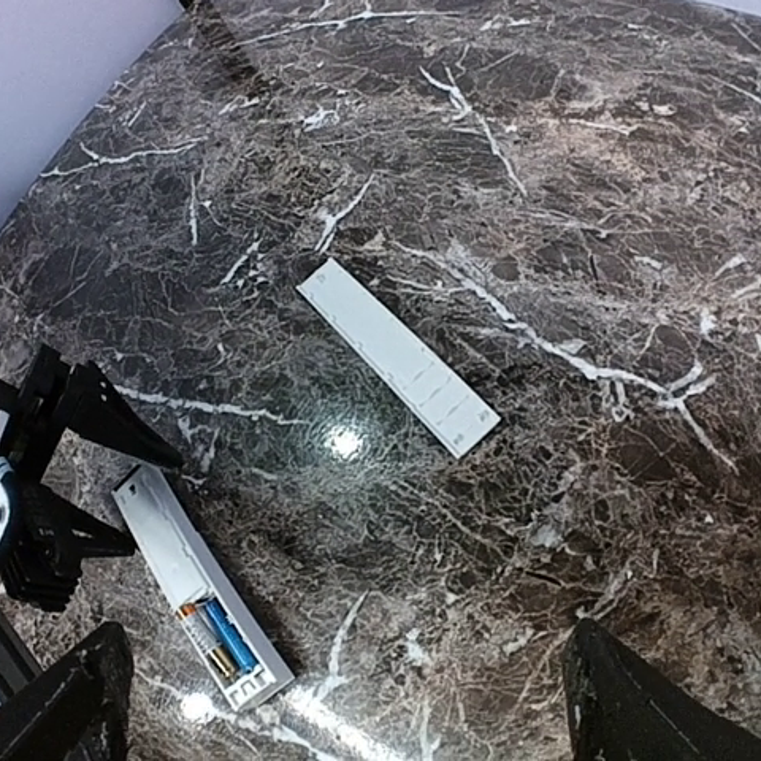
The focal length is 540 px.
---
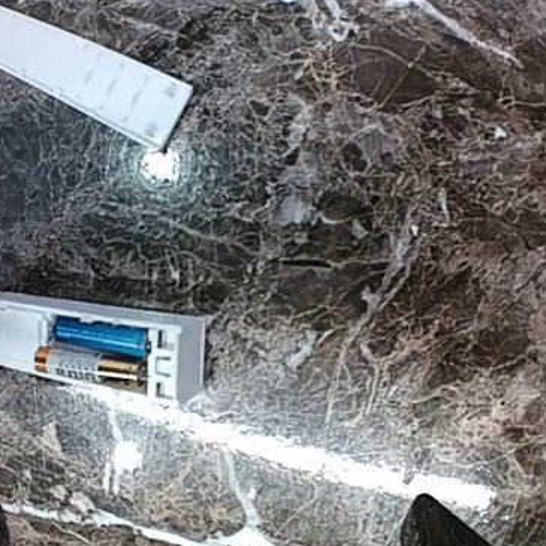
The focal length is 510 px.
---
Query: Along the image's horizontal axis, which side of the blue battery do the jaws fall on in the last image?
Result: right
